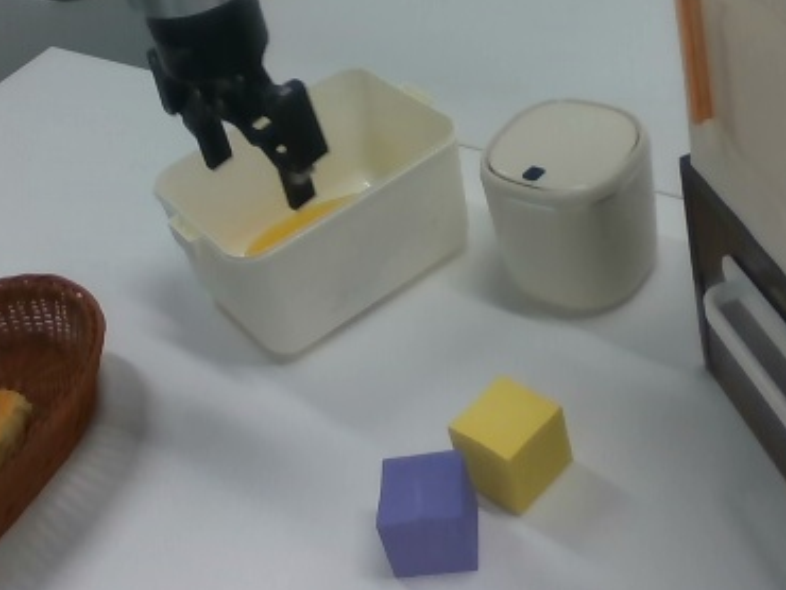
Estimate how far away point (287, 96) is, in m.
0.84
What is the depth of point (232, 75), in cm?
84.2
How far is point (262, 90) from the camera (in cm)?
84.9
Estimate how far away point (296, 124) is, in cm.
84.5
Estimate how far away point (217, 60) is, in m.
0.83
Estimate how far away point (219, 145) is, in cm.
95.8
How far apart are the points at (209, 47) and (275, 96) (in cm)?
5.3
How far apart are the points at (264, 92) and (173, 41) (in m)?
0.07
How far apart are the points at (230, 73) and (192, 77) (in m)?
0.03
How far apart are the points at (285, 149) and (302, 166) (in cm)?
1.6
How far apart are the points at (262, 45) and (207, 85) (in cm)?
5.7
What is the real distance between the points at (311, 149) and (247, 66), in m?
0.07
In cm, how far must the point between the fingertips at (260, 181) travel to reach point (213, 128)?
5.4
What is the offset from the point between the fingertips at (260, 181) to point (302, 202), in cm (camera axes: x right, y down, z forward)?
3.3, 1.2, -4.4
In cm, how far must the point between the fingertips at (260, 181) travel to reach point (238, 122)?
8.2
